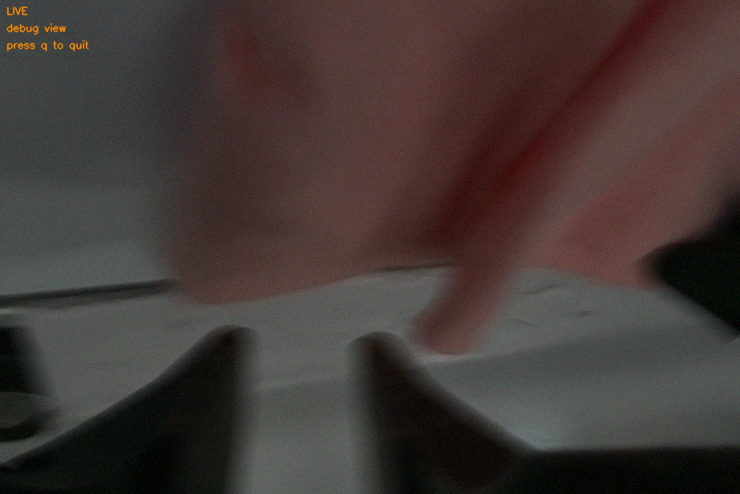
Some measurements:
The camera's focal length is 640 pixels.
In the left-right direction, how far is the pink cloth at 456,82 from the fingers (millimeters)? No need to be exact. 35 millimetres right
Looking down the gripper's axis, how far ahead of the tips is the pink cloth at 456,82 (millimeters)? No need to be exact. 44 millimetres
